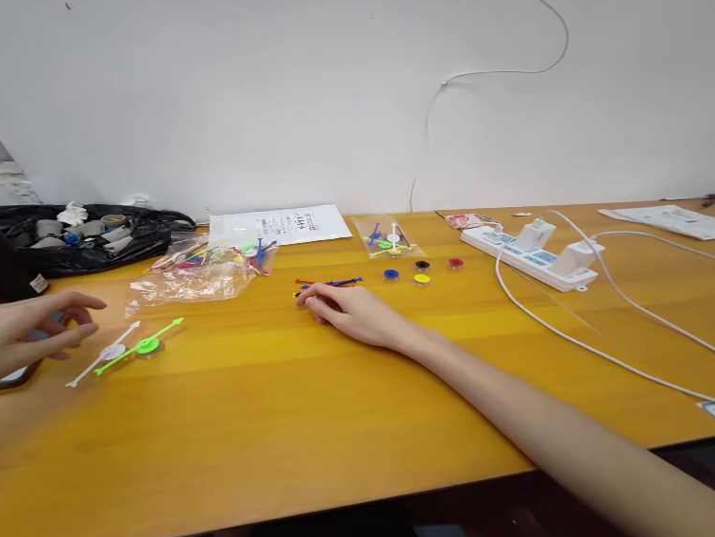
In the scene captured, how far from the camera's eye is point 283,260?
1.684 feet

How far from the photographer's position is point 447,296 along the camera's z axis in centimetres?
45.8

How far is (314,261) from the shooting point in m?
0.51

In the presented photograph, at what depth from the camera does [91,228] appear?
0.52 metres

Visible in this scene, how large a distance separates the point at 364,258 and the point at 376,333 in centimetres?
22.6

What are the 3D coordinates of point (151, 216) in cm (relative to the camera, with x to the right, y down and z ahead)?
(-40.7, -13.6, 54.5)

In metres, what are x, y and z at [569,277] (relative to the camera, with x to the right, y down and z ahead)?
(0.315, 0.015, 0.482)

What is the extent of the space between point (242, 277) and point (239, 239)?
0.520ft

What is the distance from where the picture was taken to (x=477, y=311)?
1.425ft

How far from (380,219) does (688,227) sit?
68.6 centimetres

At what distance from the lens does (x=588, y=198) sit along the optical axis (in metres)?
0.80

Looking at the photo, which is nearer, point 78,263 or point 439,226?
point 78,263

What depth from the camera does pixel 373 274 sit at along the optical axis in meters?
0.49

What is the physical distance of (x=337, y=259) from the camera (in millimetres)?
521

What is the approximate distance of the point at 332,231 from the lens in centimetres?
60.6

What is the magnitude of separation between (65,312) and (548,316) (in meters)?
0.58

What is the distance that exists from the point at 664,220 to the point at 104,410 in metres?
1.13

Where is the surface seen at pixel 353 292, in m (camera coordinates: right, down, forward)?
(-0.006, 0.037, 0.363)

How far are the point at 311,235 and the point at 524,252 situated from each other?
38.8 cm
